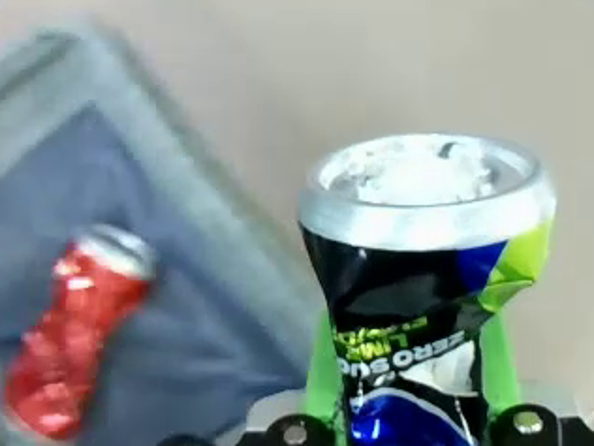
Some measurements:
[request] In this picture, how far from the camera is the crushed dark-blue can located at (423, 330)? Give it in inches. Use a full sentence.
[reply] The distance from the camera to the crushed dark-blue can located at (423, 330) is 4 inches.
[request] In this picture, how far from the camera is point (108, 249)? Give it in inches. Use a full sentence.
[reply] The distance from the camera to point (108, 249) is 14 inches.
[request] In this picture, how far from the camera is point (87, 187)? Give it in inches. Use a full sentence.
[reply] The distance from the camera to point (87, 187) is 15 inches.
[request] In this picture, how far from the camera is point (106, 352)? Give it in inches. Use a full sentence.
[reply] The distance from the camera to point (106, 352) is 16 inches.
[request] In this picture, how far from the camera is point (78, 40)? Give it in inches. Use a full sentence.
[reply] The distance from the camera to point (78, 40) is 12 inches.
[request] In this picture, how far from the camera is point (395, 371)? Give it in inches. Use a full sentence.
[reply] The distance from the camera to point (395, 371) is 4 inches.
